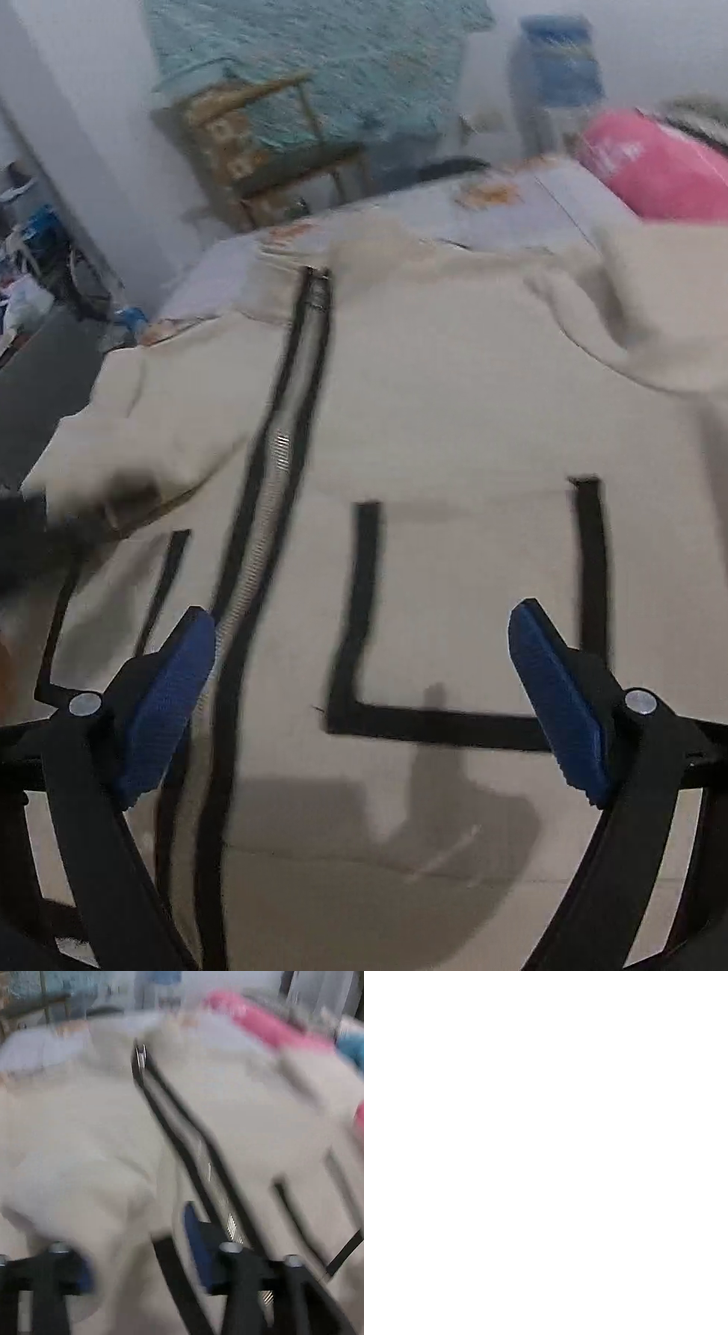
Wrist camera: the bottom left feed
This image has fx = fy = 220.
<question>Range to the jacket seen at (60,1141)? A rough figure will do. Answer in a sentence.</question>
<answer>The jacket seen at (60,1141) sits about 18 cm away.</answer>
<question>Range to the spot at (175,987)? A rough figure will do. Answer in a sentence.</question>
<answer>The spot at (175,987) sits about 139 cm away.</answer>
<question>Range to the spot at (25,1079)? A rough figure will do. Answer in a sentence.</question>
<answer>The spot at (25,1079) sits about 25 cm away.</answer>
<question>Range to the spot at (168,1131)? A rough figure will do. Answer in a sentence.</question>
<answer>The spot at (168,1131) sits about 22 cm away.</answer>
